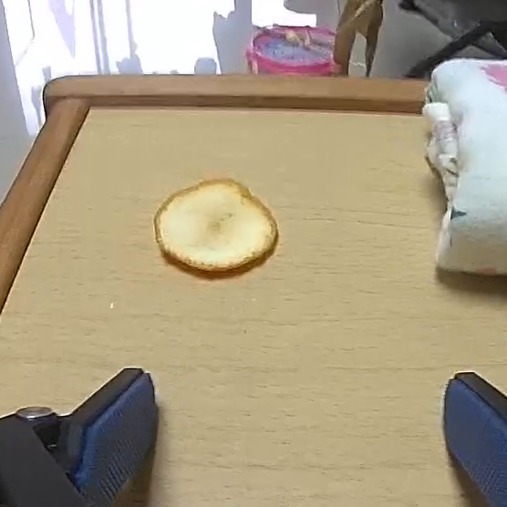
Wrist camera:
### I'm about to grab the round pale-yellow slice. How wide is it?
I'd put it at 4.4cm.

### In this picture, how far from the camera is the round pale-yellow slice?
Around 25.1cm.

